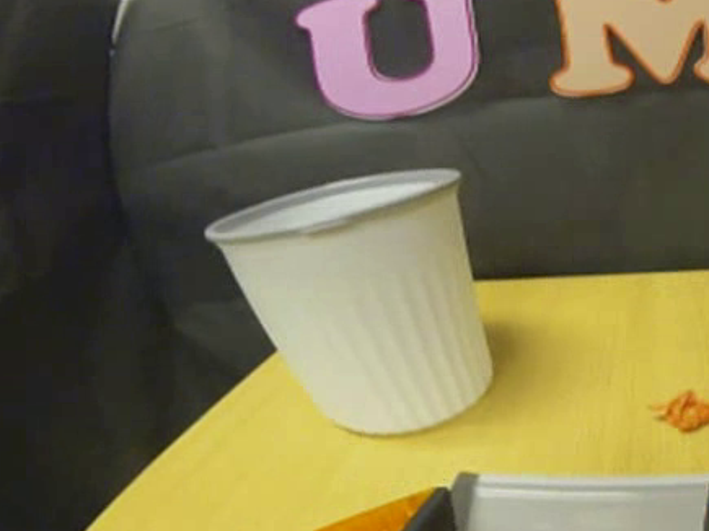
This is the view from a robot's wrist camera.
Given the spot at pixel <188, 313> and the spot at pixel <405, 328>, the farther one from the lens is the spot at pixel <188, 313>.
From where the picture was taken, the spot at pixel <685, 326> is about 0.48 m away.
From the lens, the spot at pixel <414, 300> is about 0.38 m away.
